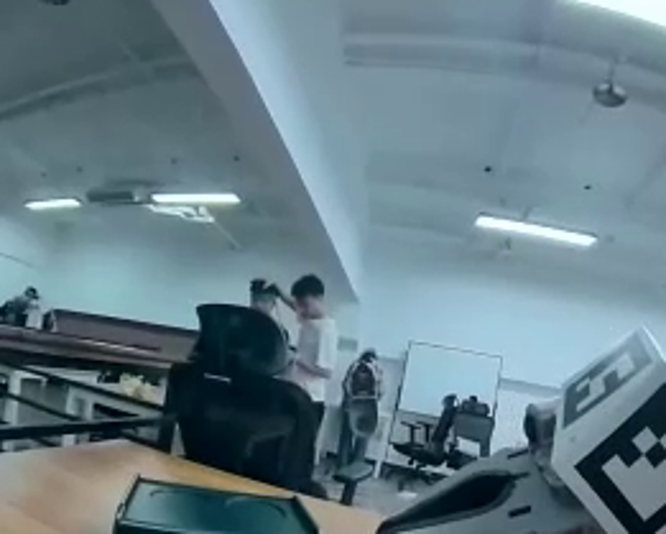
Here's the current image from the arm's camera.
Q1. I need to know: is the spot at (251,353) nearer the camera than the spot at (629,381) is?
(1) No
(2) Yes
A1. (1)

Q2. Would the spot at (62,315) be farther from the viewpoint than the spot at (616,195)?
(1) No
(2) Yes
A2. (2)

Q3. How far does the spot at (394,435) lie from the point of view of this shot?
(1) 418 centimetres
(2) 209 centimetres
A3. (1)

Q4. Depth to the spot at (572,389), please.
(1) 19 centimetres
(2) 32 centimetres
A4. (1)

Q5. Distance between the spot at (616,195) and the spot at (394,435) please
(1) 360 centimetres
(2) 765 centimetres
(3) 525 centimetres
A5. (1)

